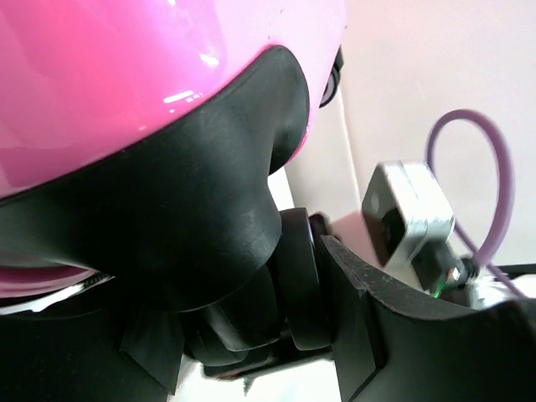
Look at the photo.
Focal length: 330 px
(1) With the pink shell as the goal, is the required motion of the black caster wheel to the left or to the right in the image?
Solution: left
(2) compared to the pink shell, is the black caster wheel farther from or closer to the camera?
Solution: farther
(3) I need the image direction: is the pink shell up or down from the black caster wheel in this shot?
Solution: up
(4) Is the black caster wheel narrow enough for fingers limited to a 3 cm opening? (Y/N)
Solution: Y
